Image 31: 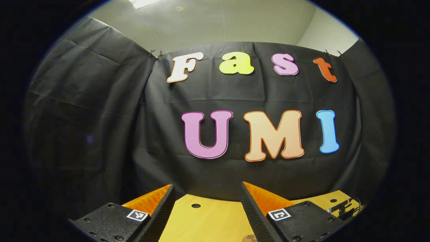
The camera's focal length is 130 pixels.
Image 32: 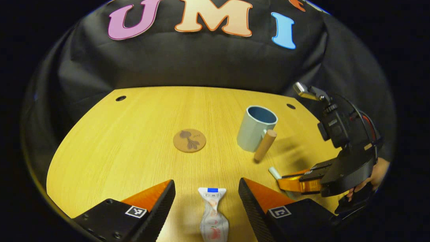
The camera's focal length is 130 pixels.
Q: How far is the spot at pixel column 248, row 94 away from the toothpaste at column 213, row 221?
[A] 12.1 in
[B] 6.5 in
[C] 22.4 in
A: [C] 22.4 in
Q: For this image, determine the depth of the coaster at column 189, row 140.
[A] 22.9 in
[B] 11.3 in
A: [B] 11.3 in
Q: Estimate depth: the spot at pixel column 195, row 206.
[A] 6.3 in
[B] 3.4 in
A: [A] 6.3 in
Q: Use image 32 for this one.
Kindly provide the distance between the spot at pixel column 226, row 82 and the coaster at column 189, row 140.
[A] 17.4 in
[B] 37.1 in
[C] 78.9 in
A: [A] 17.4 in
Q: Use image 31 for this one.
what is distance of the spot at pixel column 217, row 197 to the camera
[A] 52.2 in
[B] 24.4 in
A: [B] 24.4 in
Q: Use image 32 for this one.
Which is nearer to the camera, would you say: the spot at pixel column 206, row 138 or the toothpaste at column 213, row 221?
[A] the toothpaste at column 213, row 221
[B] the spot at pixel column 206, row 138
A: [A] the toothpaste at column 213, row 221
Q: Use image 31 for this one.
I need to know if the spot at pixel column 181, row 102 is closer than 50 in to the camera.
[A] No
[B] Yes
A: [B] Yes
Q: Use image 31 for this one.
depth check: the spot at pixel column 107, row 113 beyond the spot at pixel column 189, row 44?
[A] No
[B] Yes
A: [A] No
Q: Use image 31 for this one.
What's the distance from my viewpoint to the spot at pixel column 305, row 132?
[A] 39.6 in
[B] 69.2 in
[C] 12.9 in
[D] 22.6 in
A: [D] 22.6 in
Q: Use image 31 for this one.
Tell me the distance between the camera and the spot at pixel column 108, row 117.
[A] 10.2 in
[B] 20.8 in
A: [B] 20.8 in
